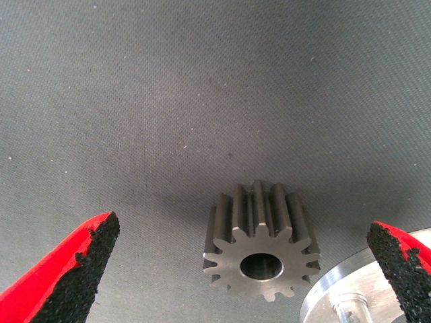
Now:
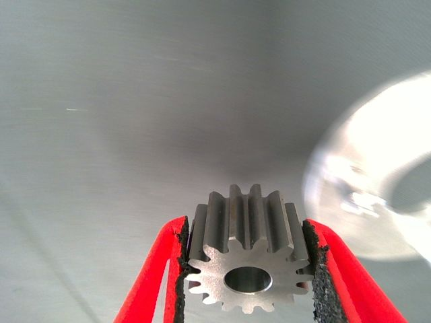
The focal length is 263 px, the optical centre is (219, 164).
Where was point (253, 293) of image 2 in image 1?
moved
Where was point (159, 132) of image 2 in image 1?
[157, 219]
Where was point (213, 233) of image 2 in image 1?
on the gripper
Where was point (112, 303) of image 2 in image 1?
out of view
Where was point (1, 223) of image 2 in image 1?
out of view
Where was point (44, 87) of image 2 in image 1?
[35, 145]
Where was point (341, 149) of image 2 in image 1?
[352, 282]
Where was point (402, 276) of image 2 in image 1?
out of view
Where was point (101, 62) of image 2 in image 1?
[110, 138]
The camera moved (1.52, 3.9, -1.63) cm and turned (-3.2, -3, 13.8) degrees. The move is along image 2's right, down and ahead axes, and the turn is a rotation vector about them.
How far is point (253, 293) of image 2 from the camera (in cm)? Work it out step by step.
In image 1: it moved, so can't triangulate
Estimated depth: about 8.8 cm
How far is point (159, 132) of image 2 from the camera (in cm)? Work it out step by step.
In image 1: (157, 219)
Lens distortion: small
Without the rotation = (157, 219) rotated by (3.2, 3, -13.8) degrees = (185, 215)
Disparity in y = 215 - 132 = 83 px
Pixels from centre = 215 - 164 = 51 px
Depth = (focal length * move down - pixels from centre * move ahead) / disparity = (263 * 3.9 - 51 * (-1.63)) / 83 = (1025.7 - (-83.13)) / 83 = 1108.83 / 83 = 13.4 cm
